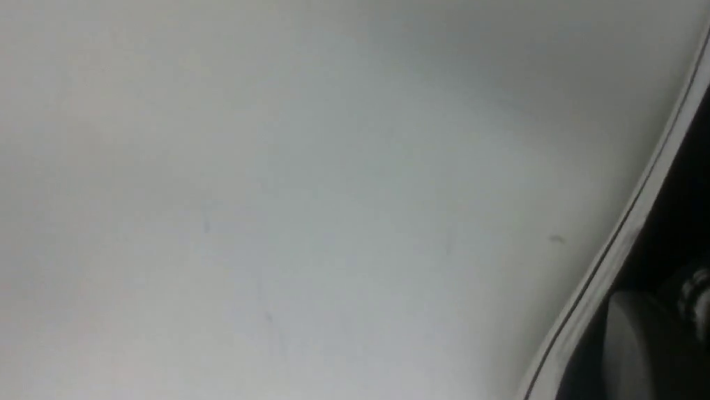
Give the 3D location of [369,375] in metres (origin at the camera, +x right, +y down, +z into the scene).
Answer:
(0.004, 0.051, 0.185)

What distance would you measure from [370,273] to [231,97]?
0.064 m

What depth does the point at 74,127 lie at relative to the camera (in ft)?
0.618

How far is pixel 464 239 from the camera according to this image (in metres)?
0.177

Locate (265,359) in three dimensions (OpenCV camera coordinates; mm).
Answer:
(-26, 47, 189)

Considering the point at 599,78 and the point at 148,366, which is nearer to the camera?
the point at 599,78

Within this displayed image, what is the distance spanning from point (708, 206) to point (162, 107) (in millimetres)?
150

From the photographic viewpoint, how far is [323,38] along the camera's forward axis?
17.6 cm

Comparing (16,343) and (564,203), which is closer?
(564,203)

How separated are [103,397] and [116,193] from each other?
6.2 cm

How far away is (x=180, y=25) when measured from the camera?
0.181 metres

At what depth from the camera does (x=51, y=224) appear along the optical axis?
193mm

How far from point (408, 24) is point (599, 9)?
5.1cm

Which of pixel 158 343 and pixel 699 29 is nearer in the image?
pixel 699 29

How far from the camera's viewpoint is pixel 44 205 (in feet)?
0.632

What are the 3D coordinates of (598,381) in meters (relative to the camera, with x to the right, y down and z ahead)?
(0.066, 0.049, 0.168)

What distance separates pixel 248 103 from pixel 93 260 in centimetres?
6.6

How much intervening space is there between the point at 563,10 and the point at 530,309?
0.271 feet

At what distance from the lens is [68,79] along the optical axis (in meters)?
0.187

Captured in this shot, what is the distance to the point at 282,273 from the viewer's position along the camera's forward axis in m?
0.185

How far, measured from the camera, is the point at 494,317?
7.01 inches
